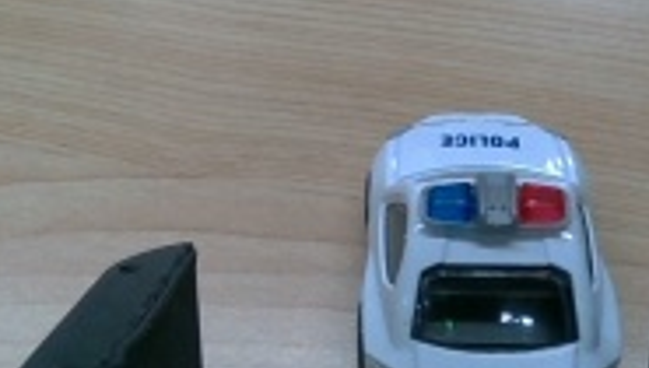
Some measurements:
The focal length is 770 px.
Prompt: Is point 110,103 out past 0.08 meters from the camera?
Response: Yes.

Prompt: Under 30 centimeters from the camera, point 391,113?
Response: Yes.

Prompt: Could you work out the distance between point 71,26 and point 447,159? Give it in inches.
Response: It comes to 4.3 inches.

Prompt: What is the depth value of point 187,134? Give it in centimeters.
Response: Looks like 17.4 centimeters.

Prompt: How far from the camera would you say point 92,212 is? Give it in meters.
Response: About 0.165 meters.

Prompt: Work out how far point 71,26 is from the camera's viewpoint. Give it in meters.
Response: 0.198 meters or so.

